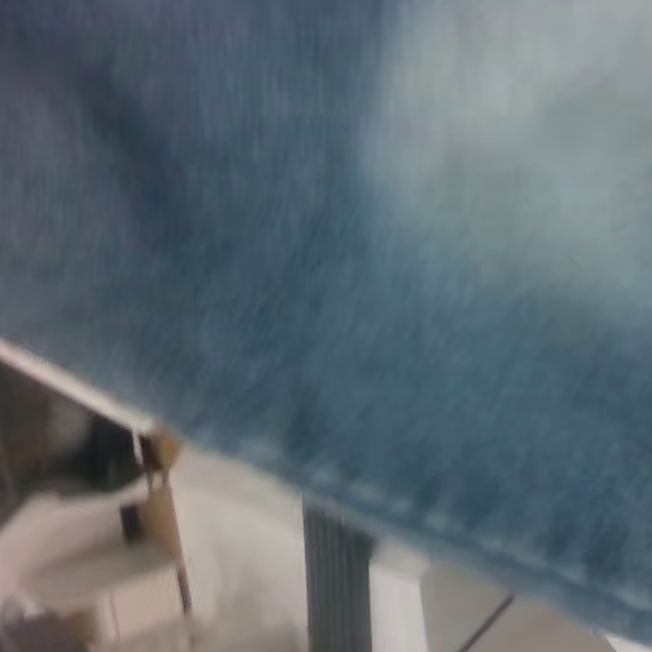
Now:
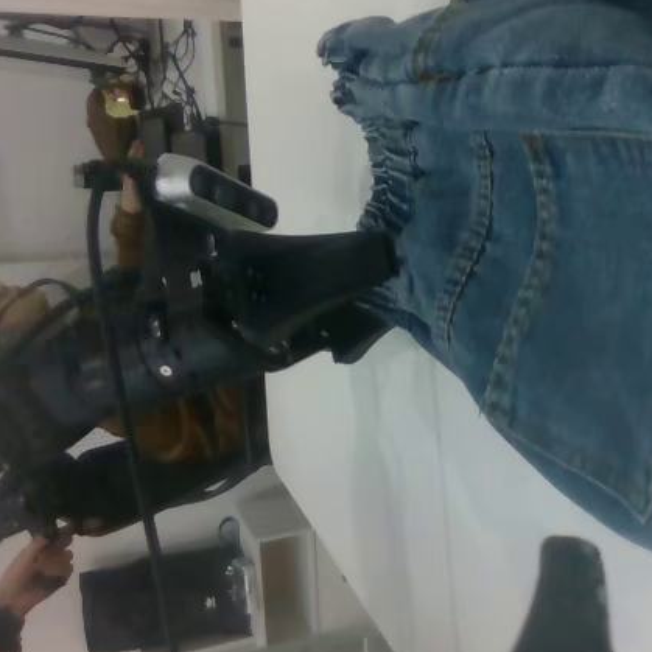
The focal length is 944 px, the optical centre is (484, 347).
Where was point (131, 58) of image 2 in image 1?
out of view
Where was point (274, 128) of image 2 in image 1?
out of view
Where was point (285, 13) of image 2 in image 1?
out of view
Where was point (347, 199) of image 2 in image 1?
out of view
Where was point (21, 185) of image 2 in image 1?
out of view
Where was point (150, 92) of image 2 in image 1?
out of view
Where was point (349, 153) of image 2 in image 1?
out of view
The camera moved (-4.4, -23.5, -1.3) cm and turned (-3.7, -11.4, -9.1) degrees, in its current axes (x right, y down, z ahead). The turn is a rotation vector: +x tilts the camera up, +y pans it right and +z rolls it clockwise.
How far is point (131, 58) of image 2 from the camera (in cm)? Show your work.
Same point in image 1: out of view, so can't triangulate
Estimated depth ≈ 195.0 cm
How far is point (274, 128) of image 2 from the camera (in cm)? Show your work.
Same point in image 1: out of view, so can't triangulate
Estimated depth ≈ 76.0 cm
